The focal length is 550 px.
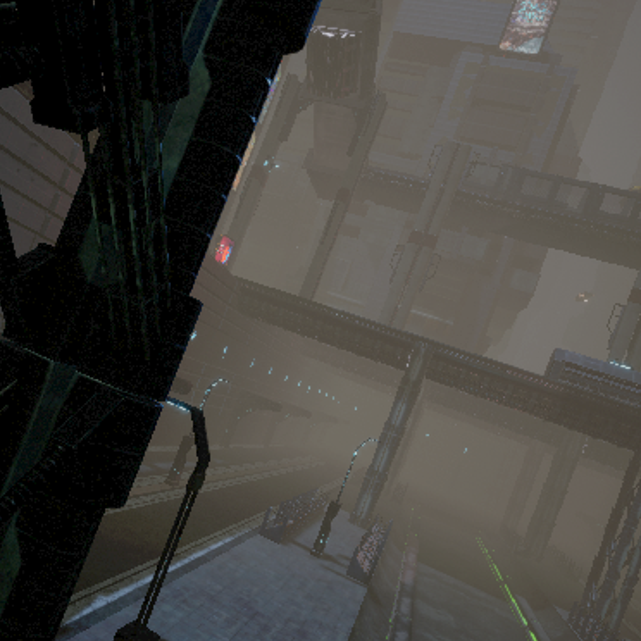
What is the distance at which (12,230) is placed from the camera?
1795 cm

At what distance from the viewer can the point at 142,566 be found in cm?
1518

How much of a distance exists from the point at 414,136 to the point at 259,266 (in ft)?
84.5

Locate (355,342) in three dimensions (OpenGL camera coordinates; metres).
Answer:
(2.07, -1.44, -35.42)

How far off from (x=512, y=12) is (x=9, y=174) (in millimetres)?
65086

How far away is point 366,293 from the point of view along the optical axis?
212 feet

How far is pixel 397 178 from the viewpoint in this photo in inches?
1989

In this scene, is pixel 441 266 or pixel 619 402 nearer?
pixel 619 402

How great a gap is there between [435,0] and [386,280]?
35.0 meters

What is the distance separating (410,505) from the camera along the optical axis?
197 feet

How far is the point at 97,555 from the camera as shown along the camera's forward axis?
47.9 feet

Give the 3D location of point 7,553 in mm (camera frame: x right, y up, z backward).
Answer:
(-1808, -1351, -2913)

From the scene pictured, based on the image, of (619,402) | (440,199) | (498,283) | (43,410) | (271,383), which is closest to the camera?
(43,410)

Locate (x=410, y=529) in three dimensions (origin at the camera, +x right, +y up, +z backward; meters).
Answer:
(6.73, -16.08, -42.36)

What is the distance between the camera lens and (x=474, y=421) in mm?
66927

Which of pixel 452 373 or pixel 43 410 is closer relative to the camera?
pixel 43 410

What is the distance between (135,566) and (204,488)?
12493 mm

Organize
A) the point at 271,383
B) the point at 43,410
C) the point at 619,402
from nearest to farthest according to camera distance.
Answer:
the point at 43,410
the point at 619,402
the point at 271,383

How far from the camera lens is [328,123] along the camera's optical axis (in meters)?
48.6

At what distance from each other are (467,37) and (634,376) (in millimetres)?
50695

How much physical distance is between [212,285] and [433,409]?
42440mm

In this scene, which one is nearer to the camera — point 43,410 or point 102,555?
point 43,410

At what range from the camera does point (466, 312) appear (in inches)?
2340
